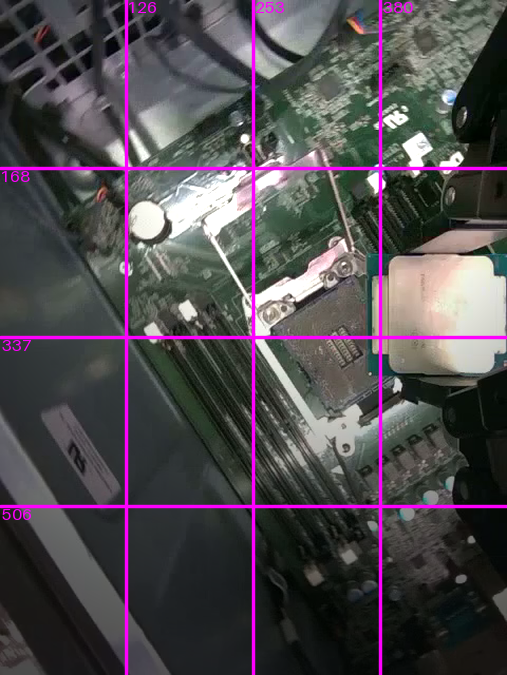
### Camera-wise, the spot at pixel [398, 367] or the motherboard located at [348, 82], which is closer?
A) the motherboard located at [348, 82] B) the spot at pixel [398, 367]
B

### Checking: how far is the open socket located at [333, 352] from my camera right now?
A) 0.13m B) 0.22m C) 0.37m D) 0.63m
B

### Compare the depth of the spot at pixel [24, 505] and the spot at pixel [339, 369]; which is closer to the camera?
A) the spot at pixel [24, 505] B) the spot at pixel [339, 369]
A

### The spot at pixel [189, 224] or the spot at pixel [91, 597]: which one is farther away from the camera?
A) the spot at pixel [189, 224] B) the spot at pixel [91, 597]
A

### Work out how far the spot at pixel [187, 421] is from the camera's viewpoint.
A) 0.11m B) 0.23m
B

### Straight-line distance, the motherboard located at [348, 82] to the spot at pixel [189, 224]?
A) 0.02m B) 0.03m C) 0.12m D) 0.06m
C

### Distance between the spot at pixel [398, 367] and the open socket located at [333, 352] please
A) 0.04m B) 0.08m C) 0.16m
B

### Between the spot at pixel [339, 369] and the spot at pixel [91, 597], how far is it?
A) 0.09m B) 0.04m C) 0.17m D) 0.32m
C

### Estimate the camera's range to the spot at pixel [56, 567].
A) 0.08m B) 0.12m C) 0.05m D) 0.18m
A

